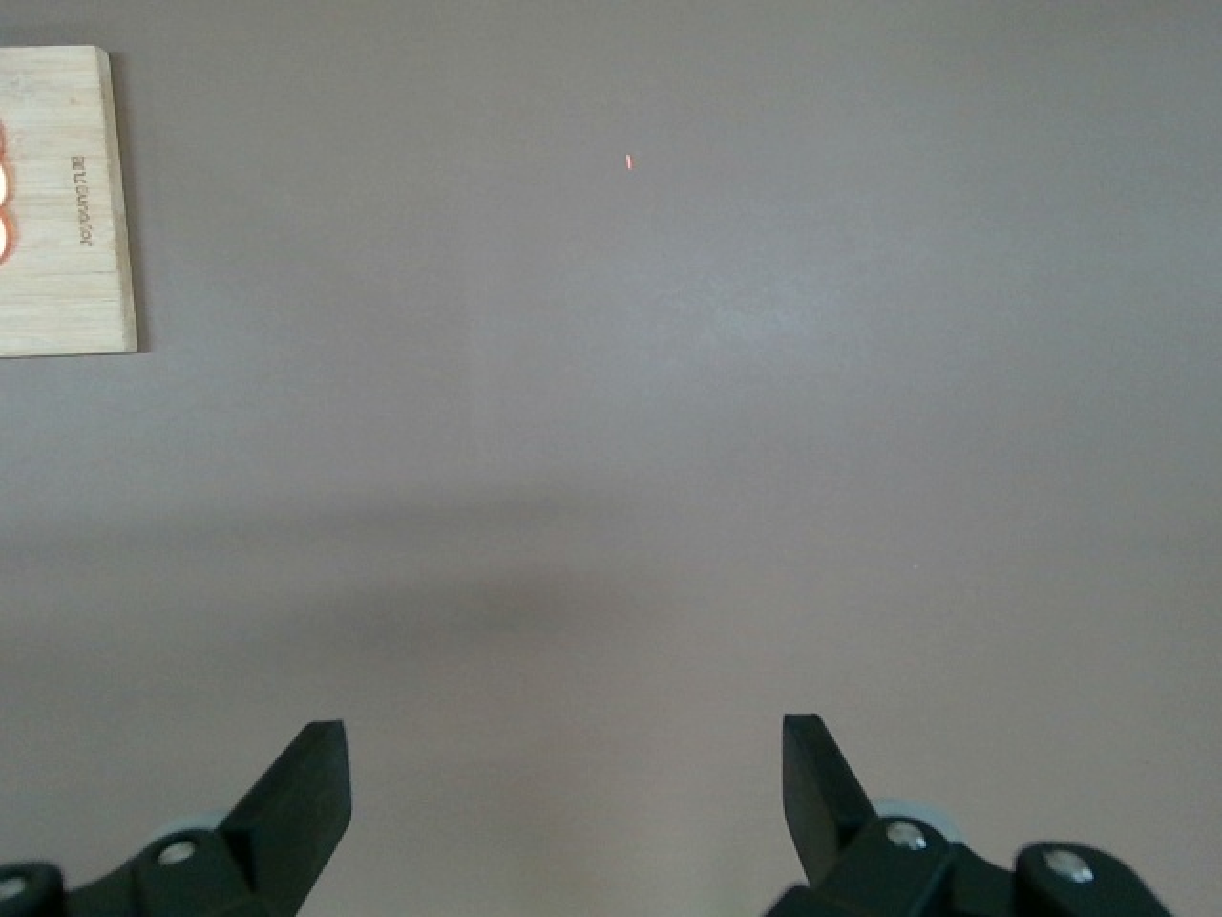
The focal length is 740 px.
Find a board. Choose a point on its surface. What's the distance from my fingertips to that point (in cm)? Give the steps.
Where the fingertips would meet: pixel (567, 730), depth: about 16.4 cm
Board: pixel (65, 262), depth: about 59.3 cm
Ahead = object depth - fingertip depth = 59.3 - 16.4 = 42.9 cm
Right of the fingertips: about -43.5 cm
Down from the fingertips: about -22.1 cm
Total distance = sqrt(ahead^2 + right^2 + down^2) = sqrt(42.9^2 + (-43.5)^2 + (-22.1)^2) = 65.0 cm
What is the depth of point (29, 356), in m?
0.610
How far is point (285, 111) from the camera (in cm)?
59.0
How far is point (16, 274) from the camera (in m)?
0.594
